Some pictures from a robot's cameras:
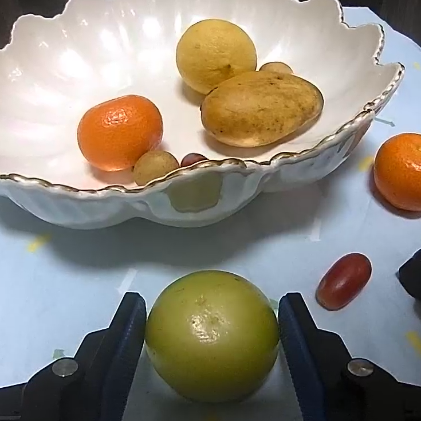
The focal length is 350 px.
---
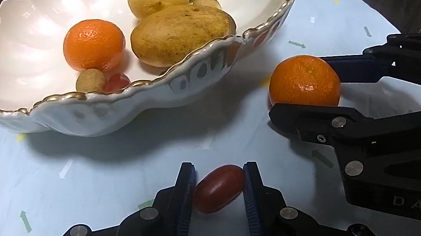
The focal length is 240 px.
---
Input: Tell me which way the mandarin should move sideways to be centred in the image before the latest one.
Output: right
